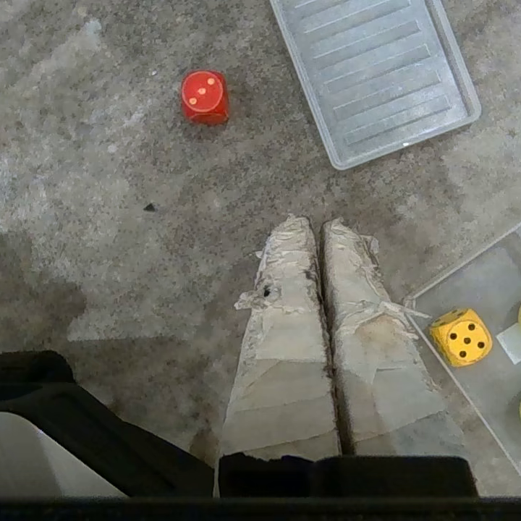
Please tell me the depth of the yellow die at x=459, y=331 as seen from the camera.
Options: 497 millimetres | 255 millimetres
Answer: 497 millimetres
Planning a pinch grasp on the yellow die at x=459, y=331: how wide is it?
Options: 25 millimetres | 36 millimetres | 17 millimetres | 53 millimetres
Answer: 53 millimetres
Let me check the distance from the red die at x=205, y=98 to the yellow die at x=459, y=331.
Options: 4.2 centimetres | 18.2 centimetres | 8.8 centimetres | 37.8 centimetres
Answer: 37.8 centimetres
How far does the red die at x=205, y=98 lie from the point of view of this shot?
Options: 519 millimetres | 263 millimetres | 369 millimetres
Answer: 519 millimetres
